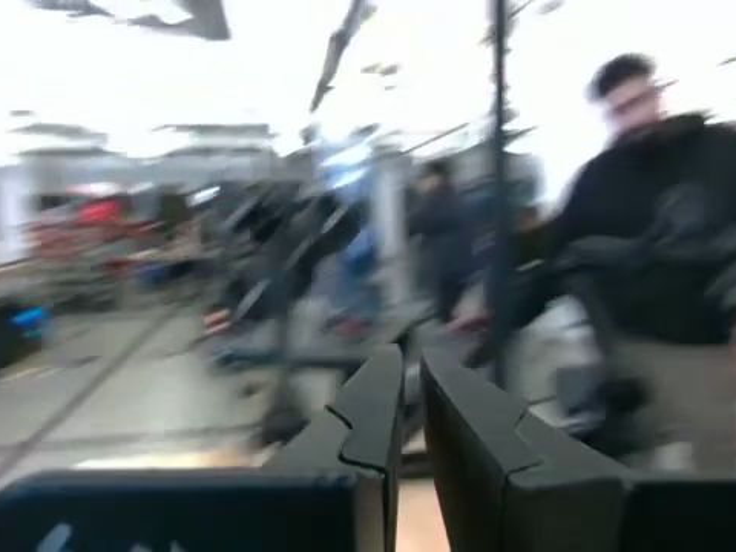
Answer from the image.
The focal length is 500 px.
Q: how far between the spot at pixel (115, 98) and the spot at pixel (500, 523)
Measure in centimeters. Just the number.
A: 405.4
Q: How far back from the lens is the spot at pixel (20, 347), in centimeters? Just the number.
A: 322.6
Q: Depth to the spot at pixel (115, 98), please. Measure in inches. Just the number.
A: 136.5
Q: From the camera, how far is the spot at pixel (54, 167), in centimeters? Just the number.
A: 350.7
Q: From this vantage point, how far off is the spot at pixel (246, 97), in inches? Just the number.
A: 141.2
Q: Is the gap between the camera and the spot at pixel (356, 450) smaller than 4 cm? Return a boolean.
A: False
